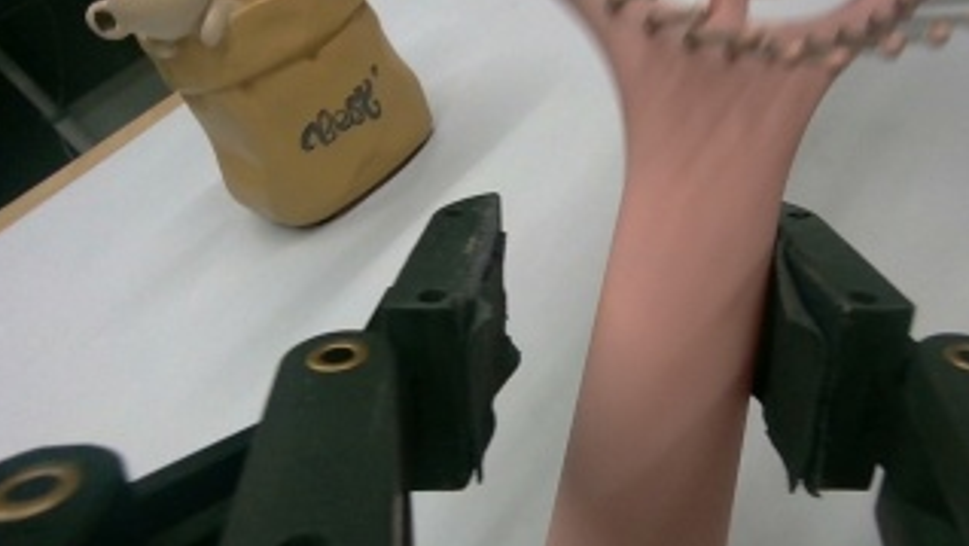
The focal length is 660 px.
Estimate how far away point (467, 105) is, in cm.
28.5
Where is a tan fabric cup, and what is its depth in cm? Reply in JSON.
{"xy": [303, 93], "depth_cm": 22.2}
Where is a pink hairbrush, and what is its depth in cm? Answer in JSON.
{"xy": [726, 68], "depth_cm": 8.5}
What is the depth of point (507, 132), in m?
0.26
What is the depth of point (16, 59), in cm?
129.8
